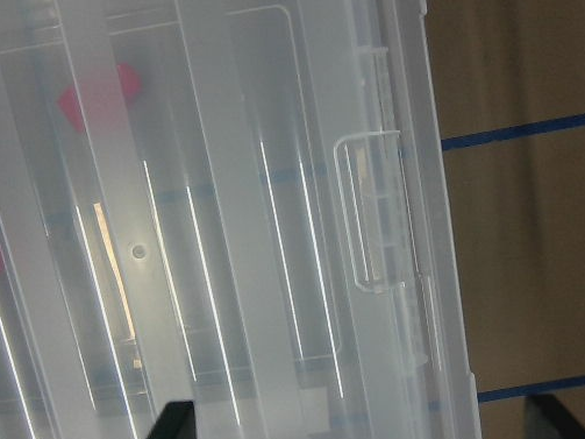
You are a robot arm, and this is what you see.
For the surface at [492, 186] versus the surface at [534, 425], closer to the camera is the surface at [534, 425].
For the surface at [563, 280] versus the surface at [134, 86], closer to the camera is the surface at [134, 86].
As far as I can tell, the surface at [539, 142] is 453 mm from the camera.
From the viewpoint of this photo, the surface at [569, 235] is 467 mm away.
The surface at [450, 23] appears at a camera distance of 437 mm.
A straight line from the surface at [492, 186] to the surface at [569, 235] would be 83 mm long.
